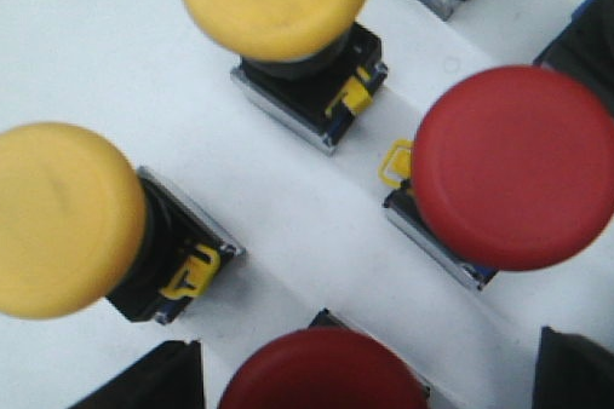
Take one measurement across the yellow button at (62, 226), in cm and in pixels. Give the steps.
Real span ≈ 3.6 cm
Edge pixels: (62, 124), (62, 314)
Span in pixels = 314 − 124 = 190 px
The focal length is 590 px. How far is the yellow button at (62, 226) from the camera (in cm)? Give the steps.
Depth = focal length × real span ÷ span in pixels = 590 × 3.6 ÷ 190 = 11.2 cm
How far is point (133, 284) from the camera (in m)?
0.142
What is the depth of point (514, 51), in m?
0.187
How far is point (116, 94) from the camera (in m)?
0.189
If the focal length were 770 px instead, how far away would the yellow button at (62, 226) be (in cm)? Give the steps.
Depth = focal length × real span ÷ span in pixels = 770 × 3.6 ÷ 190 = 14.6 cm
